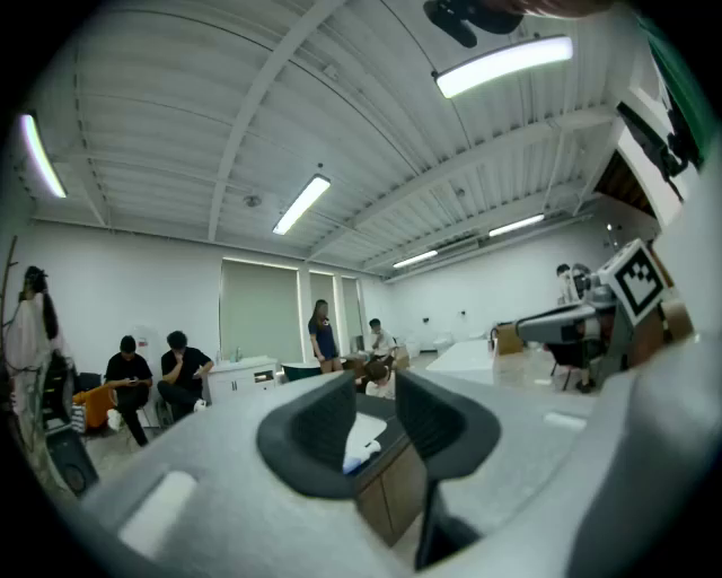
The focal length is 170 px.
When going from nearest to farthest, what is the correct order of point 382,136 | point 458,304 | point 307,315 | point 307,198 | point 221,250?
1. point 382,136
2. point 307,198
3. point 221,250
4. point 307,315
5. point 458,304

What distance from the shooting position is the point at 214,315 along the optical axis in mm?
2115

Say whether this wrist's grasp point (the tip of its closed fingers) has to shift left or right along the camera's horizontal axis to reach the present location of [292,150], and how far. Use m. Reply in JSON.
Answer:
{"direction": "left", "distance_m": 0.764}

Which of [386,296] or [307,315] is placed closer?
[307,315]

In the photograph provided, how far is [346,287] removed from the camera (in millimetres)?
4554

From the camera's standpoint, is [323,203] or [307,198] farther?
[323,203]

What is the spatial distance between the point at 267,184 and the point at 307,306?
95.16 inches

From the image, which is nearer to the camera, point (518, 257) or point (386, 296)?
point (518, 257)

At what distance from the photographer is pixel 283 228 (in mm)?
2051

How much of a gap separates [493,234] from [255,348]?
15.967 ft

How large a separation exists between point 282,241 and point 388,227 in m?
2.011

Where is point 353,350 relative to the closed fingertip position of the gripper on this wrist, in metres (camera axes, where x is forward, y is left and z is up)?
(4.169, 0.441, -1.634)

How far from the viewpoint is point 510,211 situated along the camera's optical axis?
7.966ft

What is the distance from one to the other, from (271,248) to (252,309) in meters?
1.157

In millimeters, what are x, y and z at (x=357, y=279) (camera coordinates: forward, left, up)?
(4774, 371, 191)

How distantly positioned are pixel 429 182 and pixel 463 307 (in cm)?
362.7

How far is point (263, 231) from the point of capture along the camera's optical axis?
2.512 metres

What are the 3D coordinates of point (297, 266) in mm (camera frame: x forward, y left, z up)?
(3467, 1562, 412)

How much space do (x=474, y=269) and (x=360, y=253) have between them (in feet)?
10.137

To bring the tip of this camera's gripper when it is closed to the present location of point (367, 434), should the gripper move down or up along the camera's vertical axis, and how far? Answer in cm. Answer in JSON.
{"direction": "down", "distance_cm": 56.9}

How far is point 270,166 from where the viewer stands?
1.418 metres

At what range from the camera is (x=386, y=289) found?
18.529 ft

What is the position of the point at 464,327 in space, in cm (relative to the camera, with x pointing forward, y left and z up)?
(425.0, -256.7, -114.6)

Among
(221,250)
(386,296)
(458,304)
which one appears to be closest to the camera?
(221,250)

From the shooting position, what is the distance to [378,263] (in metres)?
4.340

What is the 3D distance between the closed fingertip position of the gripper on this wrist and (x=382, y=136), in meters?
1.943

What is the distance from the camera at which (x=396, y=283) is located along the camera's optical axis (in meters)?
5.599
